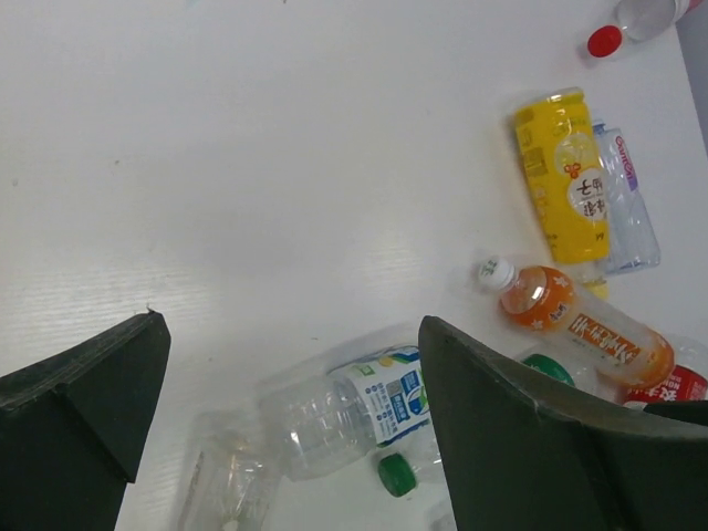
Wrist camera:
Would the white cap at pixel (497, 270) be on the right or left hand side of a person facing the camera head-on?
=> left
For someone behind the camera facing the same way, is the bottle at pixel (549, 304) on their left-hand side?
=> no
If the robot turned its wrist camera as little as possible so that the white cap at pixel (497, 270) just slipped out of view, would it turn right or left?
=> left
